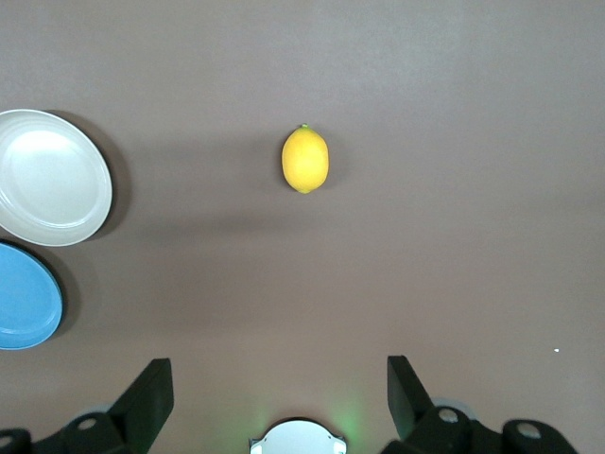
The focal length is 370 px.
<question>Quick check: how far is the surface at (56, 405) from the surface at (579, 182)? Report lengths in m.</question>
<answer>I'd say 0.976 m.</answer>
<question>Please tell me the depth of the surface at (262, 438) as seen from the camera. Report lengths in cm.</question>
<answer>Depth: 70.8 cm.</answer>
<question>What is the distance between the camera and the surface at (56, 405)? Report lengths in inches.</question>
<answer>Close to 26.6 in.</answer>
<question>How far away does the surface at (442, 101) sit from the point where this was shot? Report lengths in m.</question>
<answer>The depth is 0.510 m.</answer>
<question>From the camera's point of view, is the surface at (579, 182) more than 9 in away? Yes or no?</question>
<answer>Yes.</answer>
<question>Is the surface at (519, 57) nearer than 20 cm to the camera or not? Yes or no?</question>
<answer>No.</answer>
